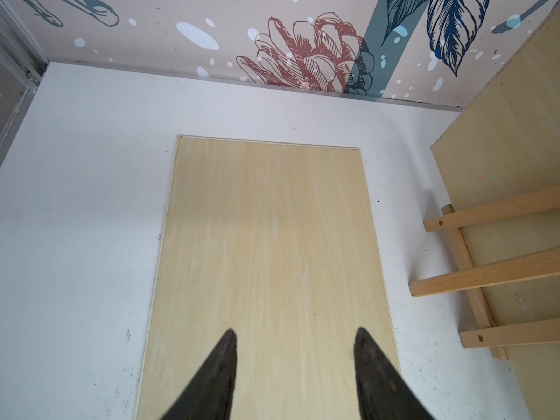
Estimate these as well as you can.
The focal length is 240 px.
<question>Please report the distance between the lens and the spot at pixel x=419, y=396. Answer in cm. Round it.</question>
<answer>About 29 cm.</answer>
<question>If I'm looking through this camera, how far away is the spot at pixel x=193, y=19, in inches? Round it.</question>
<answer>About 15 in.</answer>
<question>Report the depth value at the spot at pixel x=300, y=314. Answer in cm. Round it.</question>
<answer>About 29 cm.</answer>
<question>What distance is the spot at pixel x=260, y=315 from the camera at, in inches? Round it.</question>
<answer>About 11 in.</answer>
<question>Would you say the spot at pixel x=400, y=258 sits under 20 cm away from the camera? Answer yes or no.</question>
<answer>No.</answer>
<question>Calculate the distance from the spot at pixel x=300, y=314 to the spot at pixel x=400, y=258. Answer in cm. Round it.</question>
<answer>About 17 cm.</answer>
